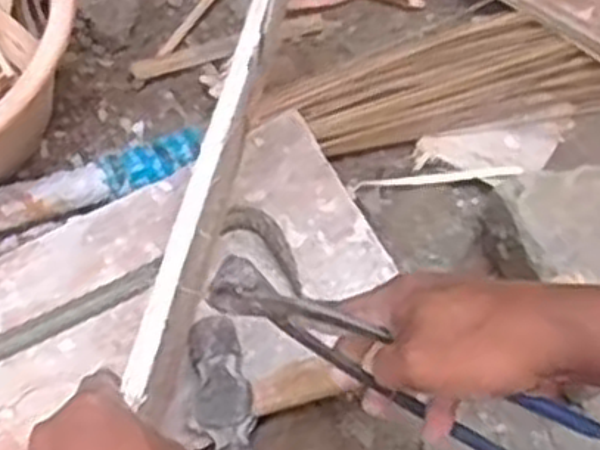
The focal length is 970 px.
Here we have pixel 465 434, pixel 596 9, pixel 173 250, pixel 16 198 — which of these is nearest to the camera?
pixel 173 250

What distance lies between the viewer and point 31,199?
77.8 centimetres

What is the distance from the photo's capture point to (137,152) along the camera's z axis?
794 mm

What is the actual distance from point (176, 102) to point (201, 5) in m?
0.108

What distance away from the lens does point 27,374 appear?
0.702m

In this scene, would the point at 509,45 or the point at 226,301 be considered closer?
the point at 226,301

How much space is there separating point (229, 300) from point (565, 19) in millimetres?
495

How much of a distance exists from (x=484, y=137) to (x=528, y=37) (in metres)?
0.107

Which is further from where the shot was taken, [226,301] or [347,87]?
[347,87]

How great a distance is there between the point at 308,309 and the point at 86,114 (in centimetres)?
43.4

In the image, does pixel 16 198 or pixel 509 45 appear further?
pixel 509 45

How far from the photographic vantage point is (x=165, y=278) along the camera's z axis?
1.620 feet

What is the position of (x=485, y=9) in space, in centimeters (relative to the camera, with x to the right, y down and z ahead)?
(17.6, -20.3, 91.1)

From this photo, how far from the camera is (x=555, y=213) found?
71.4 cm

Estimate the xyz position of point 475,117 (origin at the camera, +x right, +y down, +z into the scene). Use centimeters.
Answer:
(15.5, -9.5, 85.0)

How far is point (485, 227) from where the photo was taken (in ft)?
2.628

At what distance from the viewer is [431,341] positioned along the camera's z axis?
457mm

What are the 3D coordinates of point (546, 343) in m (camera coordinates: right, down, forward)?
(0.111, 0.053, 0.435)

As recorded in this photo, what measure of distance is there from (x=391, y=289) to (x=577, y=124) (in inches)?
17.23

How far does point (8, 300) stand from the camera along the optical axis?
2.384 feet

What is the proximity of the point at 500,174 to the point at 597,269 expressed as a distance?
5.50 inches

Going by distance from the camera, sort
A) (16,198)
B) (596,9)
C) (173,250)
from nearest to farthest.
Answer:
(173,250) < (16,198) < (596,9)

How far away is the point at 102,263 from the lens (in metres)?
0.747
